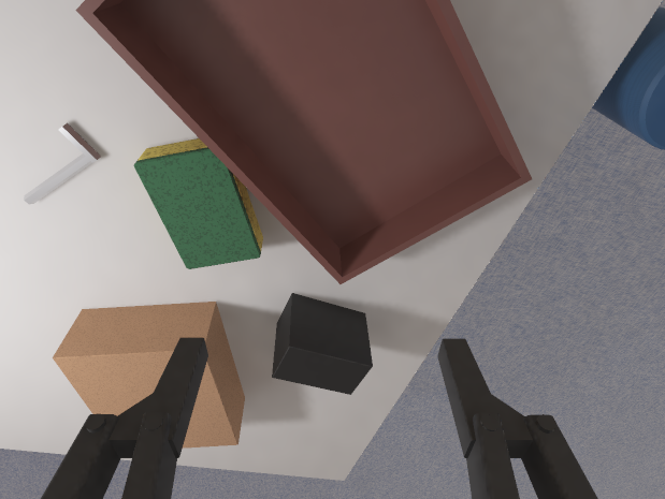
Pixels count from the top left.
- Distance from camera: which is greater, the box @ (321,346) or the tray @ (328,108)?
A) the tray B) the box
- B
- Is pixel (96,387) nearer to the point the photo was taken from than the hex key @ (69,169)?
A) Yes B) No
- B
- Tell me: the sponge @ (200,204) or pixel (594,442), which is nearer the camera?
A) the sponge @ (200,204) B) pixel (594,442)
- A
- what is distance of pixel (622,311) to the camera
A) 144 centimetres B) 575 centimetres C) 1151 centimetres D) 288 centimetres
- A
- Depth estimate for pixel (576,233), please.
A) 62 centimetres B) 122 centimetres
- B
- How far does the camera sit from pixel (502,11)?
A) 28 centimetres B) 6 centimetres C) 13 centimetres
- A
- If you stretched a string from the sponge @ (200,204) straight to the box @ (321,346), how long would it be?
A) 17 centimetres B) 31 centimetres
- A
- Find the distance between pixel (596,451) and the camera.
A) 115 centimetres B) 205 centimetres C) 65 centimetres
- B
